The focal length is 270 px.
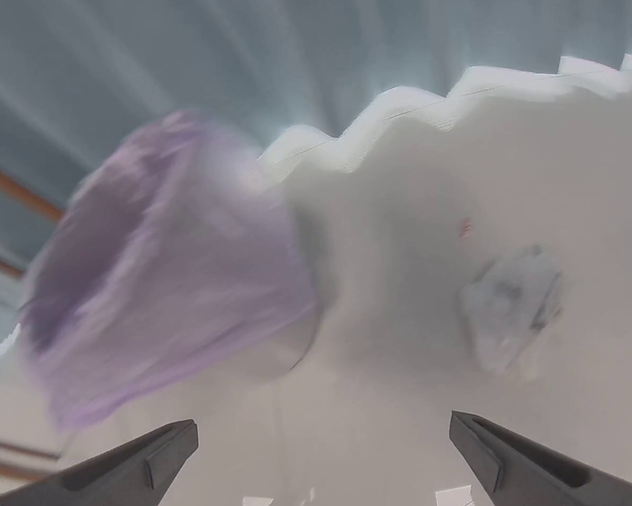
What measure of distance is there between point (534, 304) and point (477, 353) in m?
0.079

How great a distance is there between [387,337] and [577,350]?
0.203 m

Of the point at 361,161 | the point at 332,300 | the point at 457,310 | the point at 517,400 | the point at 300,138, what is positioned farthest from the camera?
the point at 300,138

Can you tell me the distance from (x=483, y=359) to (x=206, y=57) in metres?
0.547

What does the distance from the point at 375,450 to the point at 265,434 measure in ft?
0.395

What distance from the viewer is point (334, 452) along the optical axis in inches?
8.83

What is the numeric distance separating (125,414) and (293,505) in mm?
301

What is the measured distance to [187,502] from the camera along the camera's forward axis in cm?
23.0

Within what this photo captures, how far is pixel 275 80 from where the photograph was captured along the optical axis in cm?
43.2

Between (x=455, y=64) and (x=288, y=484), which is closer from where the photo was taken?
(x=288, y=484)

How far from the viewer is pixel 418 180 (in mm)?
387

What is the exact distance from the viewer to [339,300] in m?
0.338

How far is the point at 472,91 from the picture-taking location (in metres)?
0.450

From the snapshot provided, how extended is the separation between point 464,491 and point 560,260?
0.265 meters

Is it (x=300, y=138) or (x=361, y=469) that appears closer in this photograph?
(x=361, y=469)

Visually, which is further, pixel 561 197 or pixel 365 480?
pixel 561 197

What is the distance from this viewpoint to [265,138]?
0.508 meters

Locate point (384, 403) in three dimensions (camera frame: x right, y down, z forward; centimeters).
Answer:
(6.8, 14.9, 24.3)

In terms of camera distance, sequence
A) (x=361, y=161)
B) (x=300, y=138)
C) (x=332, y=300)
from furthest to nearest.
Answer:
1. (x=300, y=138)
2. (x=361, y=161)
3. (x=332, y=300)

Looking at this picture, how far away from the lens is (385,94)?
49.5 centimetres

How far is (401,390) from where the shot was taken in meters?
0.249

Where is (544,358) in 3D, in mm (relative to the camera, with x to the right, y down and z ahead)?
(221, 95, 203)

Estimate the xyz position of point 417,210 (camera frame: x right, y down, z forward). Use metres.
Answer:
(0.137, -0.060, 0.362)
